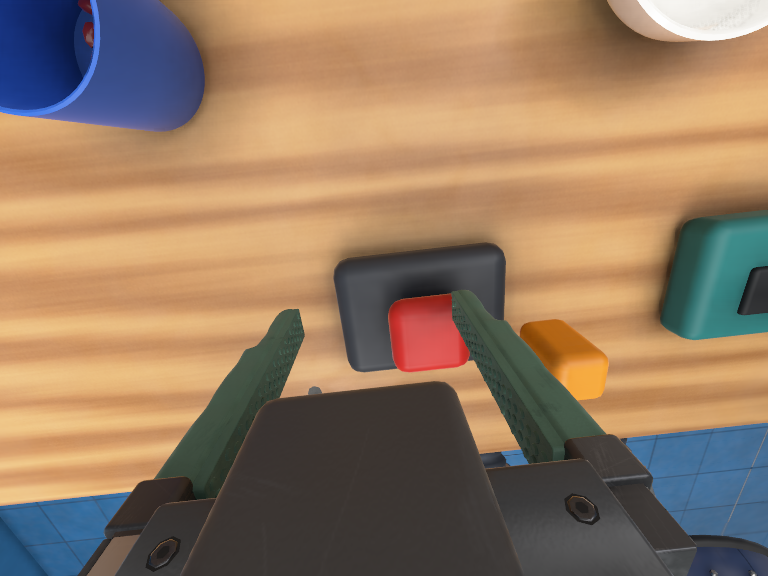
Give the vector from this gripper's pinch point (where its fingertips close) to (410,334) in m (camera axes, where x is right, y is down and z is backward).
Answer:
(0.020, 0.014, -0.016)

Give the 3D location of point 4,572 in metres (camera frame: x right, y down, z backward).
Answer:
(-1.704, 1.277, -1.393)

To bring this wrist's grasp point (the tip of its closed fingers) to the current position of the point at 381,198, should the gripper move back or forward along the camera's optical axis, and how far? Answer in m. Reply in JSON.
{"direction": "forward", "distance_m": 0.046}

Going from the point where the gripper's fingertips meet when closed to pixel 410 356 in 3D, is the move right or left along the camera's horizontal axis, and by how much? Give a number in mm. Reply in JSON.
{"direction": "right", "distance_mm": 20}

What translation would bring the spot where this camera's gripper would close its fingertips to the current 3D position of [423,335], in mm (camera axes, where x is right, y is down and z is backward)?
(27, 14, -16)

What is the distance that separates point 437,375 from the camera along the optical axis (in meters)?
0.267

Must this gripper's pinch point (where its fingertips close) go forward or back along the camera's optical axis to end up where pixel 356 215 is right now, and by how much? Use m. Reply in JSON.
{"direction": "forward", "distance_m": 0.049}

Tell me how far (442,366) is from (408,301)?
4.7cm

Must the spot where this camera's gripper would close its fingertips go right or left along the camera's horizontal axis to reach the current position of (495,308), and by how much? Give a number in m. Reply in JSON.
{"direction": "right", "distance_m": 0.082}

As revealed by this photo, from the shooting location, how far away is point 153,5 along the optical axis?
14.4cm

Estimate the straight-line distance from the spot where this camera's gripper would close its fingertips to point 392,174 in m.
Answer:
0.099

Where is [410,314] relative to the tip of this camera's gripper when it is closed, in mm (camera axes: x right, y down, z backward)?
(19, 1, -13)

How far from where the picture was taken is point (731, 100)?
200mm

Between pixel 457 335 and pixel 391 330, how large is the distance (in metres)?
0.040

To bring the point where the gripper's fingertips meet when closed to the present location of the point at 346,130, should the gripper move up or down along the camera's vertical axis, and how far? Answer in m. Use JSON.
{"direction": "up", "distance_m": 0.115}

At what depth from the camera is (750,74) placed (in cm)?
19.5

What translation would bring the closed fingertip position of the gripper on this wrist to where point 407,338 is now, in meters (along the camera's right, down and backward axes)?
(0.018, 0.016, -0.017)

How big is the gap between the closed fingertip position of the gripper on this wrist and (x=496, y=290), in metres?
0.092

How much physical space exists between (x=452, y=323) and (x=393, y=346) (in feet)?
0.128

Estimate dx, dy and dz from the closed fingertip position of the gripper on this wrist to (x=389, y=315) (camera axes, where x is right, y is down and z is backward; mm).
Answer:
(7, 3, -20)
